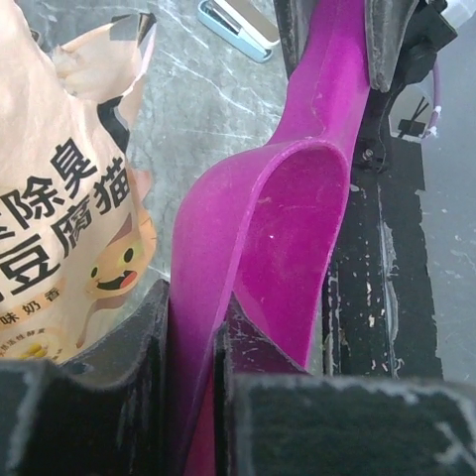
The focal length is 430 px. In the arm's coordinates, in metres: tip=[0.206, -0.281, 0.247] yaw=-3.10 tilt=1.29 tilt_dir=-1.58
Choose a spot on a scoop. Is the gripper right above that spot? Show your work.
Scoop: pixel (225, 228)
Spot straight below the gripper: (199, 290)
Offset right in the image ≈ -0.001 m
Offset up in the image ≈ 0.000 m
Image right, in the arm's axes = (cos(yaw), sin(yaw)) = (cos(-3.10), sin(-3.10)) = (-0.999, -0.042)
Image up, in the arm's axes = (-sin(yaw), cos(yaw)) = (0.042, -0.999)
Move = offset right × image right + offset up × image up = -0.001 × (-0.999, -0.042) + 0.000 × (0.042, -0.999) = (0.001, 0.000) m
Goal = tip + move = (0.206, -0.281) + (0.001, 0.000) = (0.207, -0.281) m
Length of the move = √(0.001² + 0.000²) = 0.001 m
Lined up (within 0.02 m)? 0.001 < 0.02, so yes
